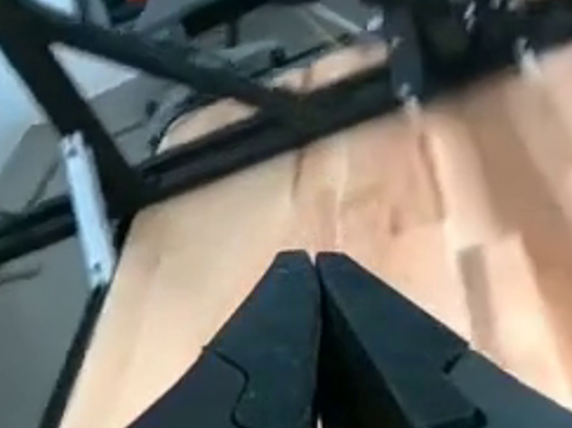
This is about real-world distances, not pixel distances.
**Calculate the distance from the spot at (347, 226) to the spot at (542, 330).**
0.197 meters.

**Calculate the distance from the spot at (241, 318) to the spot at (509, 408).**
0.030 meters.

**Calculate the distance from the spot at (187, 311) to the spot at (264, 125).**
0.233 meters.

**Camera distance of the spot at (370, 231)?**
0.591 meters.

